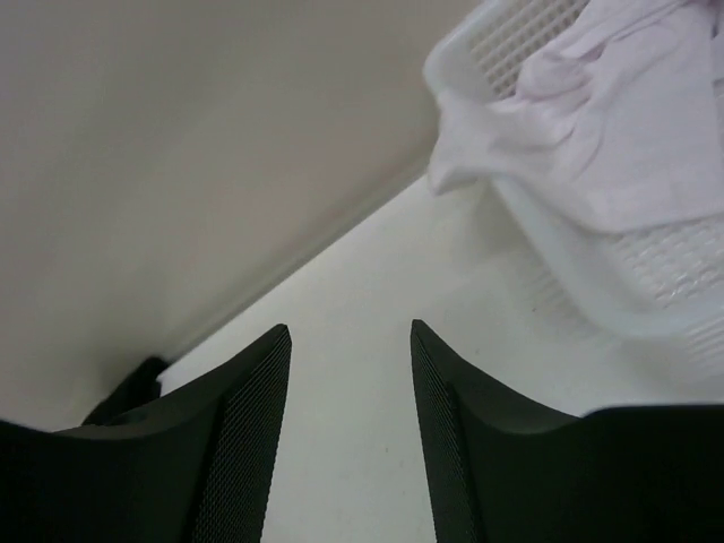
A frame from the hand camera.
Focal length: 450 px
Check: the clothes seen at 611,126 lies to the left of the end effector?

No

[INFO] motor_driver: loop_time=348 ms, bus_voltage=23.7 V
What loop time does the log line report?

348 ms

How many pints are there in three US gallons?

There are 24 US pints in three US gallons.

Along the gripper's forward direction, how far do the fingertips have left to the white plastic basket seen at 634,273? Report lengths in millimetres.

About 131 mm

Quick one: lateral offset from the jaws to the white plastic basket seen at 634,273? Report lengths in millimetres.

Right: 208 mm

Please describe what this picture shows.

Two dark gripper fingers are open above a white surface, with a pale pinkish-white cloth draped in a white plastic basket at the upper right.

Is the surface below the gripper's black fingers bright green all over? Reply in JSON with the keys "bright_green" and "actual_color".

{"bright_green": false, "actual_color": "white"}

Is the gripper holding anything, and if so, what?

Nothing, it's empty

